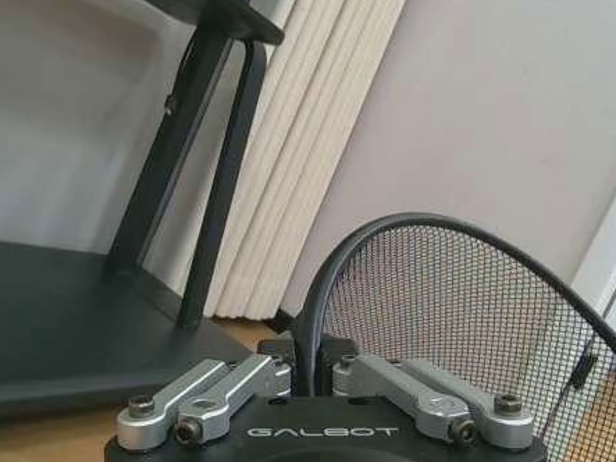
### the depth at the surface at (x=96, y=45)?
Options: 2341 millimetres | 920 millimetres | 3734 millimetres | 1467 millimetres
920 millimetres

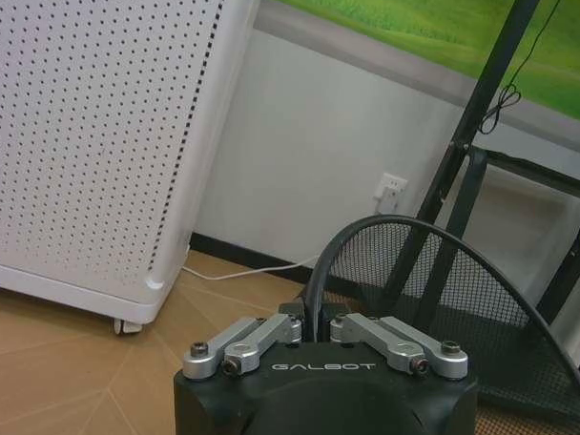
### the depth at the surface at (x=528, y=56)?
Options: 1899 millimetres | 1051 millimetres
1051 millimetres

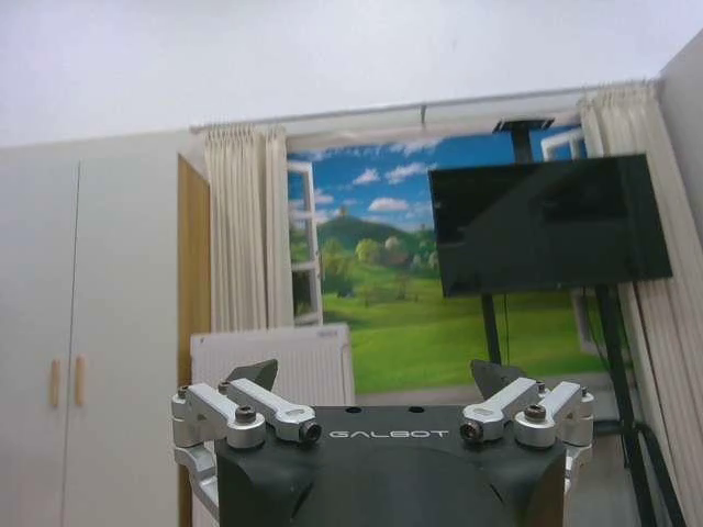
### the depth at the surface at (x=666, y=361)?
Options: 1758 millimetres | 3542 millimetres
1758 millimetres

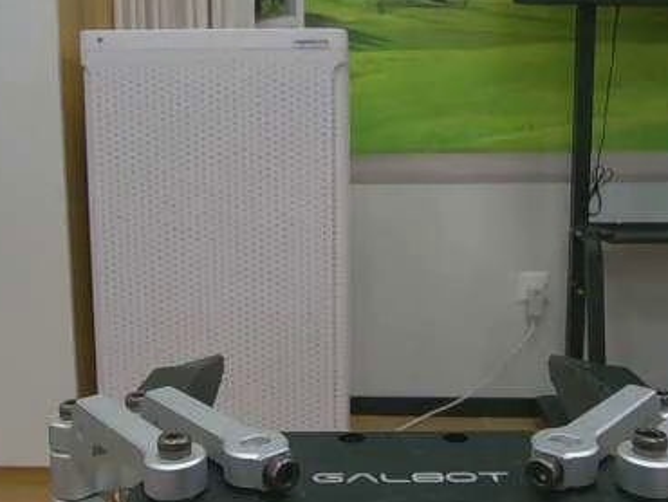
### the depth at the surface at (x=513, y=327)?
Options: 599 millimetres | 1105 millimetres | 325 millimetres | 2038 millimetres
2038 millimetres

